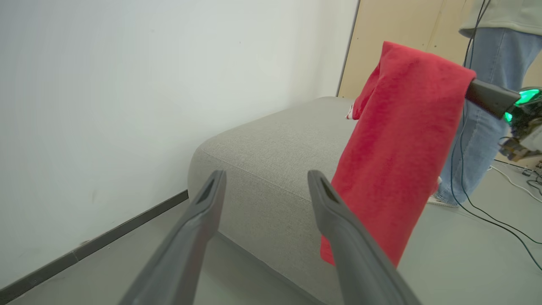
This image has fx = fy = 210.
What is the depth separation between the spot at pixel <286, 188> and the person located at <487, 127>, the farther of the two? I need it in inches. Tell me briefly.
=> The person located at <487, 127> is farther by 12.9 inches.
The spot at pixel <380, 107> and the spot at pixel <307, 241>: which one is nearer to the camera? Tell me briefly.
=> The spot at pixel <380, 107>.
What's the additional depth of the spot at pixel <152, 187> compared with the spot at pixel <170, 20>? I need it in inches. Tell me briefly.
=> Roughly 6.0 inches farther from the camera.
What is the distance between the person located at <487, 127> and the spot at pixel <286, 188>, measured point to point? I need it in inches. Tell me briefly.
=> Close to 36.4 inches.
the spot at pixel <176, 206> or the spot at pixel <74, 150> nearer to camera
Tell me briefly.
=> The spot at pixel <74, 150>, I think.
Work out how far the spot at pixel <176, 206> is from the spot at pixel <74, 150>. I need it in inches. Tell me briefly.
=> Somewhere around 17.0 inches.
